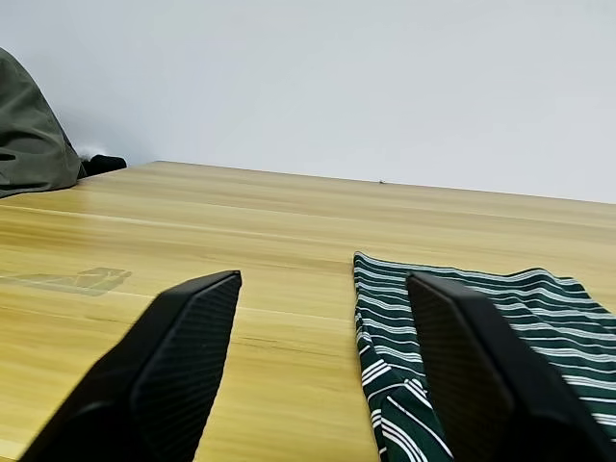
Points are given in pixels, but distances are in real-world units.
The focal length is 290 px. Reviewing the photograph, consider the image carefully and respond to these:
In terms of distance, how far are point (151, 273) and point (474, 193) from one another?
2.598ft

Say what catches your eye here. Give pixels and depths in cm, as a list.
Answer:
- dark olive cloth (29, 135): 55.9 cm

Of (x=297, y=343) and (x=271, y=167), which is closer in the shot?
(x=297, y=343)

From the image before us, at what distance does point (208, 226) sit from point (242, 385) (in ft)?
1.015

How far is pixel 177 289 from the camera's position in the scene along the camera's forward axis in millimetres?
75

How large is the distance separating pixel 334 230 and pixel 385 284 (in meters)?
0.170

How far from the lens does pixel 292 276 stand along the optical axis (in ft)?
1.187

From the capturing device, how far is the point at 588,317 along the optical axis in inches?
12.76

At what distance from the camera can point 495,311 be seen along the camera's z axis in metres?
0.066

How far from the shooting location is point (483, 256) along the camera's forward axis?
1.496ft

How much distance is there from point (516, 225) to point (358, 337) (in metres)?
0.519

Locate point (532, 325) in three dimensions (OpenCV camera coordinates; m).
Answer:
(0.230, 0.080, 0.305)

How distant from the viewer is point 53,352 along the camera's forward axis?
0.232 m

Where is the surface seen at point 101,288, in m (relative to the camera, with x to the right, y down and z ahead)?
(-0.223, 0.042, 0.309)

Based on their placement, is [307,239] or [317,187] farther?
[317,187]

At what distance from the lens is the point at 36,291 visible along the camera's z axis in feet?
0.968

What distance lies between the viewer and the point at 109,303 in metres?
0.288

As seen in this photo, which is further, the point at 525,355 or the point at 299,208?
the point at 299,208
